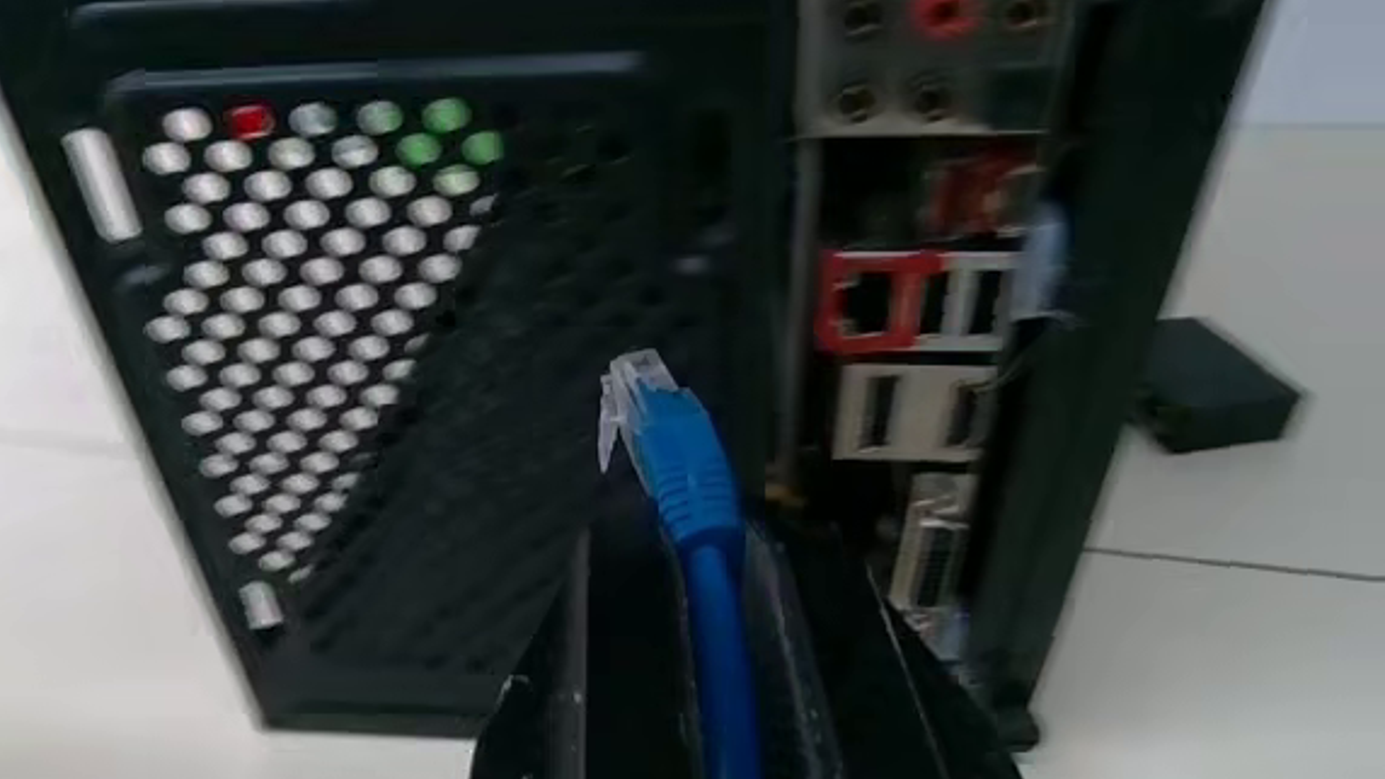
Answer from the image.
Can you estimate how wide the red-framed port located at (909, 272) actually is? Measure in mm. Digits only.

17

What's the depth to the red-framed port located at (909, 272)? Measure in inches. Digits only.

6.1

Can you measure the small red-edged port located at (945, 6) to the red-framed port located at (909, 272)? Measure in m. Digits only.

0.041

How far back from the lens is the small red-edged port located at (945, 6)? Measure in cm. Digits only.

13.1

